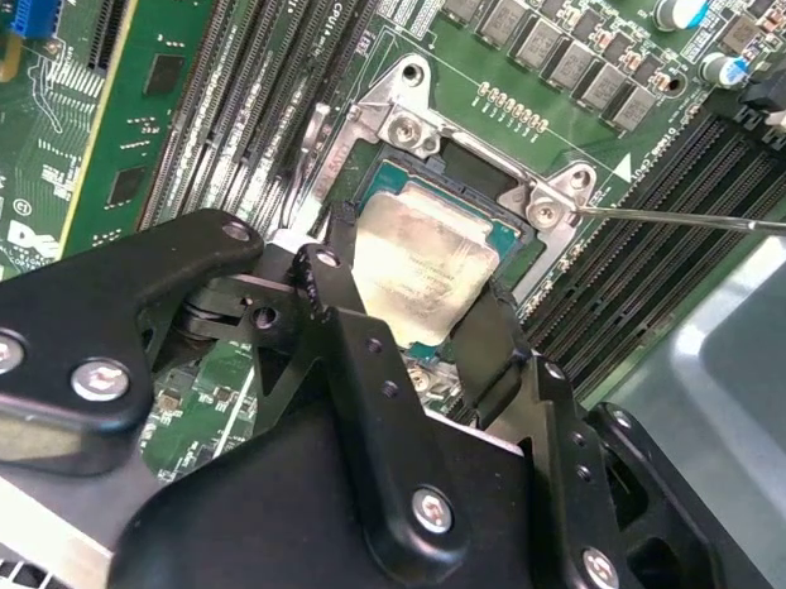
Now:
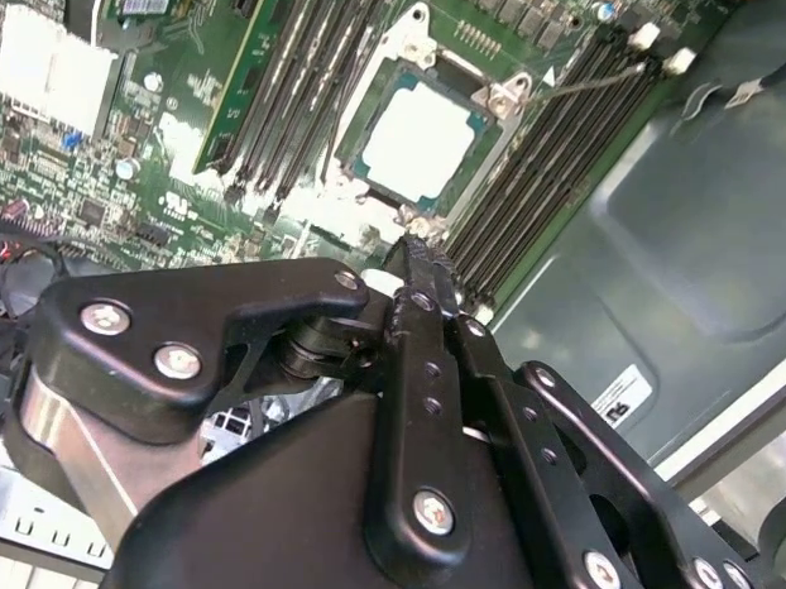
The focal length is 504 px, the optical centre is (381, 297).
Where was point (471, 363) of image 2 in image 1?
on the gripper
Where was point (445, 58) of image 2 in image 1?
[457, 142]
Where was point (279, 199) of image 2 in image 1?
hidden
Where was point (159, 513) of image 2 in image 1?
on the gripper
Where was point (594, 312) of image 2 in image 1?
hidden
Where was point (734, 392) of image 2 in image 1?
out of view
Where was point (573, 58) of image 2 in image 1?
[664, 141]
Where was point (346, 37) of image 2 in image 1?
[294, 107]
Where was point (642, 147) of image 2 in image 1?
[759, 273]
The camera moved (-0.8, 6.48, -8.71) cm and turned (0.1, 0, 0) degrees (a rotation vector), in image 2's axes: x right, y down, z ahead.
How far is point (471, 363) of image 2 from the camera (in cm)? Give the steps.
In image 1: it moves with the camera, so can't triangulate
Depth by eye ≈ 11.3 cm
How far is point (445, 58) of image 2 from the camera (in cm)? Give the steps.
In image 1: (457, 142)
Lens distortion: small
Without the rotation = (457, 142) rotated by (-0.1, 0, 0) degrees = (457, 143)
Disparity in y = 143 - 58 = 85 px
Pixels from centre = 143 - 297 = -154 px
Depth = (focal length × move down - pixels from centre × move ahead) / disparity = (504 × 6.48 - (-154) × (-8.71)) / 85 = (3265.92 - 1341.34) / 85 = 1924.58 / 85 = 22.6 cm
